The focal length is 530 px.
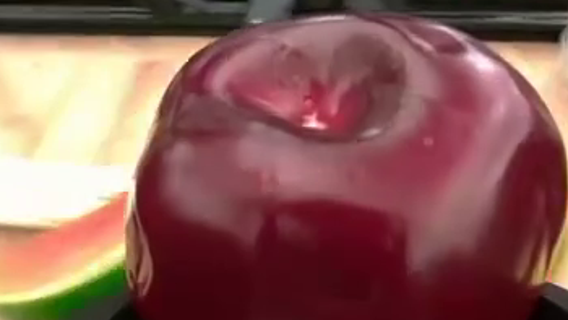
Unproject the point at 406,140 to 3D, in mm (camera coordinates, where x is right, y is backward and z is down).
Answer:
(17, -74, -3)

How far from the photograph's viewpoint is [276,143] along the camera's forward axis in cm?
7.6

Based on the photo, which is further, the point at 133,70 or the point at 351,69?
the point at 133,70

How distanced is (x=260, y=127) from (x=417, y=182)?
2.4 centimetres

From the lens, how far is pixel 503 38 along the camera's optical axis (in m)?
0.492

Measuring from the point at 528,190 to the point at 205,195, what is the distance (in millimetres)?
48

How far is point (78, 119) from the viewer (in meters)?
0.425

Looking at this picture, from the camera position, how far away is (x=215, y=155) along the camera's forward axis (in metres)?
0.077

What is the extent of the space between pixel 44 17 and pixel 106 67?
100mm

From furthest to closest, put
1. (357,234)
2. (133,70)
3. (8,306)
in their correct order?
(133,70) > (8,306) > (357,234)

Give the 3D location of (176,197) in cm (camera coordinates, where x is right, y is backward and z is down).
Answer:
(-1.6, -7.7, 0.6)

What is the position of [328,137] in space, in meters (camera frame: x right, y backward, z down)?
(0.006, -0.077, -0.003)

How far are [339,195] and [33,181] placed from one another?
309 mm

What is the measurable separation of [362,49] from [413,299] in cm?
4.0

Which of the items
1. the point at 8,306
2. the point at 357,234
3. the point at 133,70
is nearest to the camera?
the point at 357,234

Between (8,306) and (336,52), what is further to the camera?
(8,306)

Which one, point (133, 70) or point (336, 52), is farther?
point (133, 70)

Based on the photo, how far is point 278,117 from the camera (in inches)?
3.19

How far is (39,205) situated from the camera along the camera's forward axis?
328 millimetres

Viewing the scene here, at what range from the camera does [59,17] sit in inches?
20.48

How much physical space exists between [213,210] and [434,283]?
32 millimetres

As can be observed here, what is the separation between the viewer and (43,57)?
49.3cm

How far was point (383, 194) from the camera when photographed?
2.78 inches
